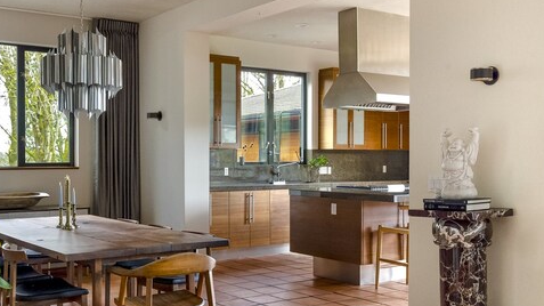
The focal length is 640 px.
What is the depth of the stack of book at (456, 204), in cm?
348.8
